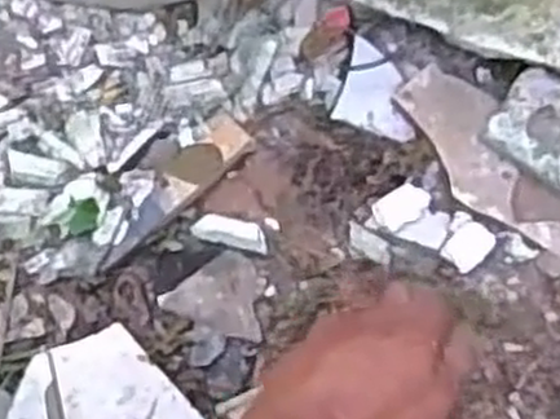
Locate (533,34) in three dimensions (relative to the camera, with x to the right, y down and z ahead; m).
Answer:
(0.138, -0.096, 0.549)

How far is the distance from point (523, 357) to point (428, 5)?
0.20 metres

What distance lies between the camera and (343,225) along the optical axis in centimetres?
54.7

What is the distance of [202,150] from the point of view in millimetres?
532

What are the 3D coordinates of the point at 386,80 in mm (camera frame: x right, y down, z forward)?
(60, -73, 564)

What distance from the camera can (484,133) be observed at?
0.56 metres

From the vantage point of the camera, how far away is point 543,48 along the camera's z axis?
1.797 ft

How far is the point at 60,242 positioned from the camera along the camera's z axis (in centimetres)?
50.6

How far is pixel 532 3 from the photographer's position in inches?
21.86

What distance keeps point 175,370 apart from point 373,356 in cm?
11.5

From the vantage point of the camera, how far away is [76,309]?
0.51 meters

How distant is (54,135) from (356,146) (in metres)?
0.16

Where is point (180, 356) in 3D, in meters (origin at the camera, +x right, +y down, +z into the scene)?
(-0.052, 0.075, 0.511)

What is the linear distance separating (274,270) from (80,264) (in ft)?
0.34

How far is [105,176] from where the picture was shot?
20.36 inches

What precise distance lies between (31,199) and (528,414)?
28.1cm

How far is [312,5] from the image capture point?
554 millimetres
